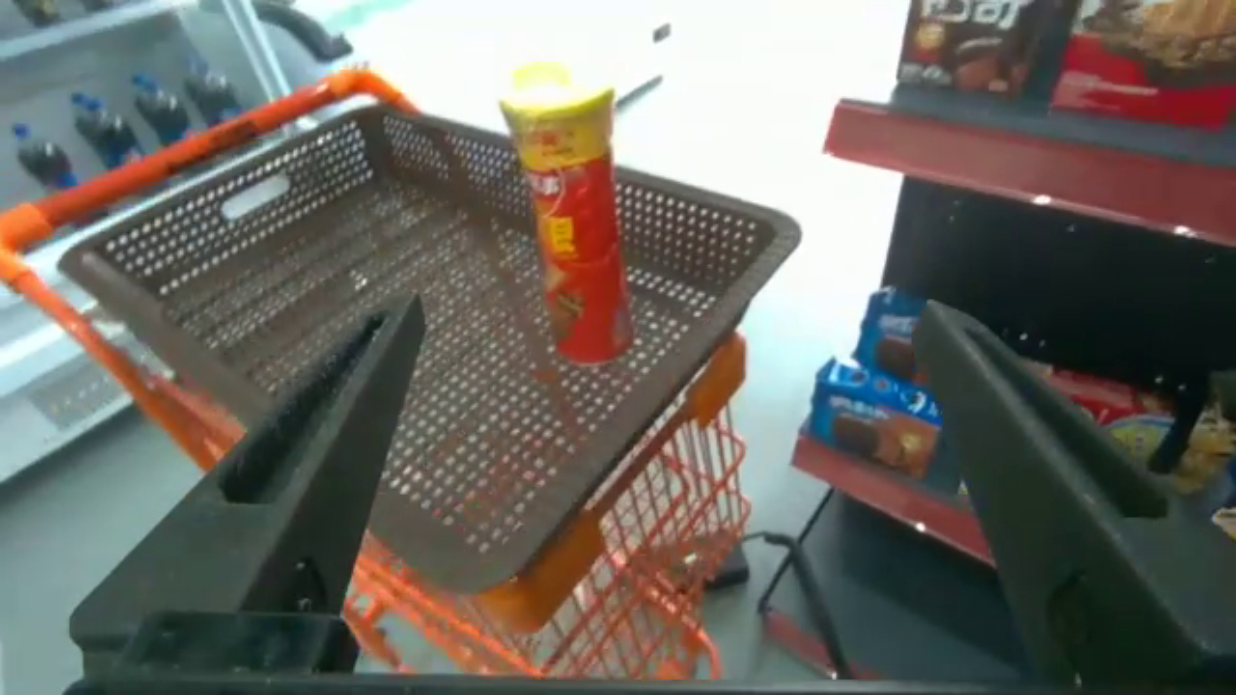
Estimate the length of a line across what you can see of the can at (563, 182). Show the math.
Physical span ≈ 20.7 cm
Edges: (554, 64), (578, 361)
Span in pixels = √((578 - 554)² + (361 - 64)²) = 298 px
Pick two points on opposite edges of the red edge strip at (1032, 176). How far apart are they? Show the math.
Physical span ≈ 4.2 cm
Edges: (1028, 201), (1041, 138)
Span in pixels = √((1041 - 1028)² + (201 - 138)²) = 64 px
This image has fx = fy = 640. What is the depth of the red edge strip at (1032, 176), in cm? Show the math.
Depth = focal length · physical span / span in pixels = 640 · 4.2 / 64 = 42.0 cm
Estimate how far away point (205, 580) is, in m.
0.07
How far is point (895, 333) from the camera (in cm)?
76.3
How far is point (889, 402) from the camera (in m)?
0.67
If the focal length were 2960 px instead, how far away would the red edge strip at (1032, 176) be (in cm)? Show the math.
Depth = focal length · physical span / span in pixels = 2960 · 4.2 / 64 = 194.2 cm
